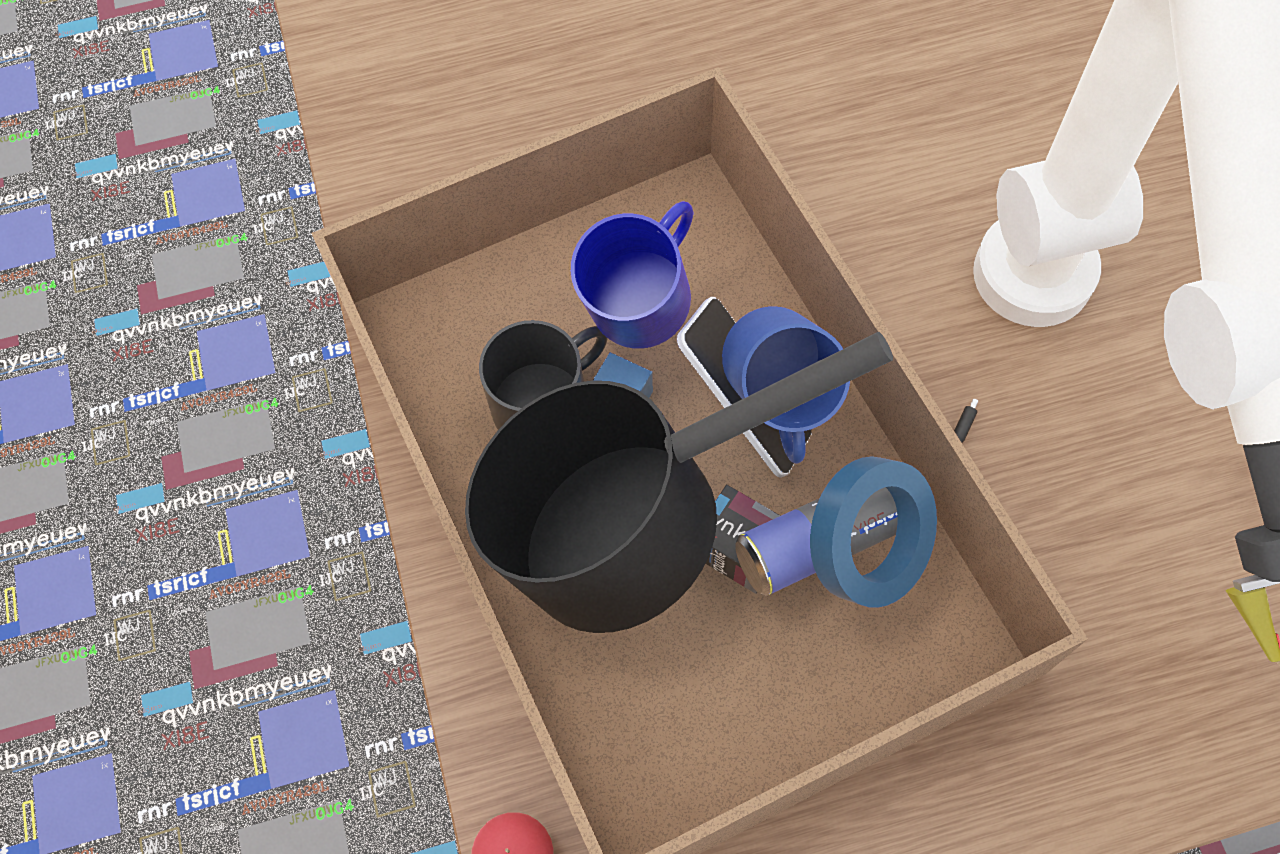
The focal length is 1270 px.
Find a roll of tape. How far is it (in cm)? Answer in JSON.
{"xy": [841, 519], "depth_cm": 94.5}
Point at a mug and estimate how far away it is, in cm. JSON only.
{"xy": [780, 364], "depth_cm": 107.8}
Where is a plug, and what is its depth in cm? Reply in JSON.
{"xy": [966, 420], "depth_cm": 114.0}
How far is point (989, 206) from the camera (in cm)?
124.5
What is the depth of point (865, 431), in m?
1.148
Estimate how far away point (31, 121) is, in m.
2.408
